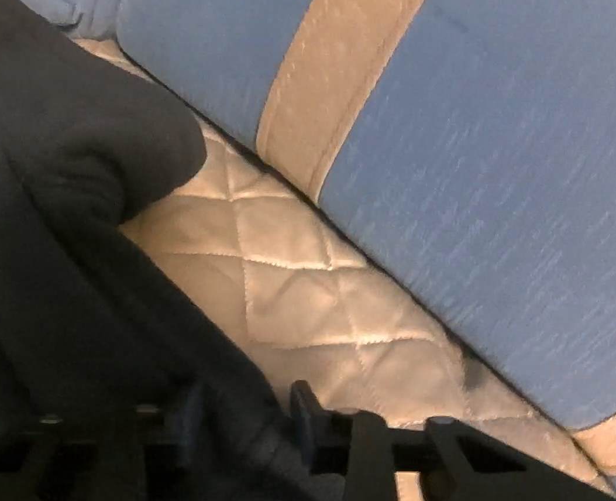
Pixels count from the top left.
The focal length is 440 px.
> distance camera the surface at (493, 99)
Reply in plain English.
Estimated at 13.4 centimetres.
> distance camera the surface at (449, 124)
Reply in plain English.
Estimated at 14.4 centimetres.
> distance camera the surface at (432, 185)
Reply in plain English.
Estimated at 15.6 centimetres.
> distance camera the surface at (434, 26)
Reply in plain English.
Estimated at 13.4 centimetres.
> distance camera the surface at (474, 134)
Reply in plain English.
Estimated at 14.2 centimetres.
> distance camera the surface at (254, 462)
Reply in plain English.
Estimated at 10.7 centimetres.
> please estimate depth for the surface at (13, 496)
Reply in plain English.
It's about 4.7 centimetres away.
